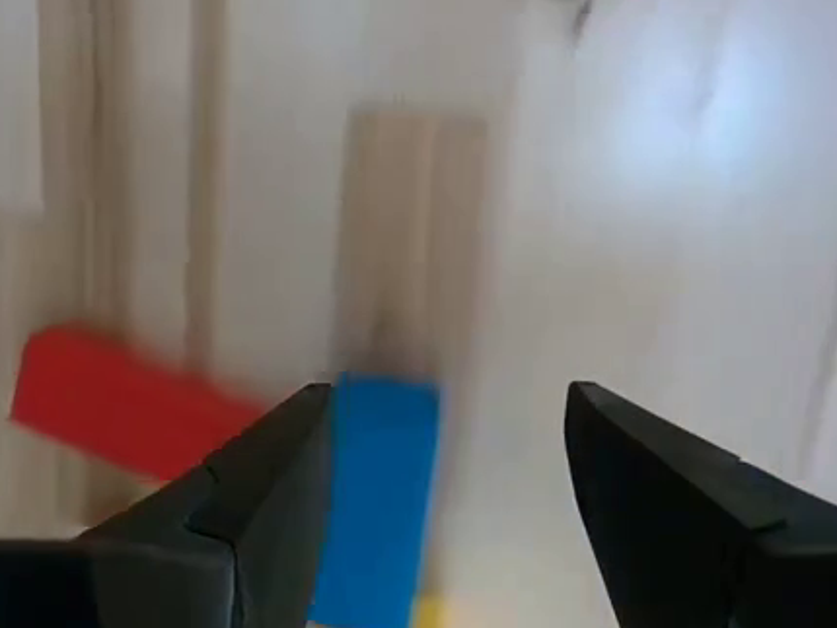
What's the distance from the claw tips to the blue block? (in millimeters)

about 53 mm

